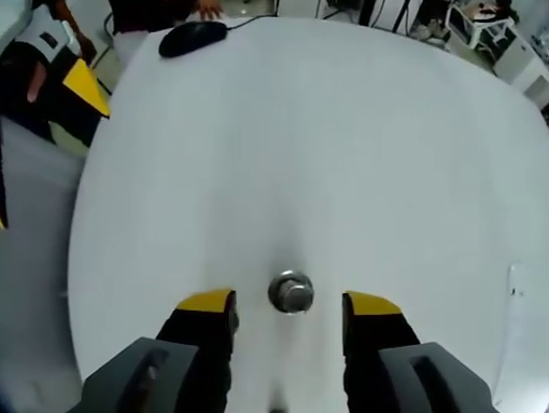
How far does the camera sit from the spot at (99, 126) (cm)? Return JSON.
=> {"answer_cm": 23.1}
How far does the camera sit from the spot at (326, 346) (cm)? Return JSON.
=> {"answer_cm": 16.9}
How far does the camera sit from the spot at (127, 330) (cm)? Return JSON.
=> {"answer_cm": 16.6}
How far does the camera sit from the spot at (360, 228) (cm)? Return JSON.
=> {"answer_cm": 19.9}
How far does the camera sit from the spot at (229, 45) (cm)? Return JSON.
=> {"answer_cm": 27.1}
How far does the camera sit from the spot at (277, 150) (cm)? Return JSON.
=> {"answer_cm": 22.0}
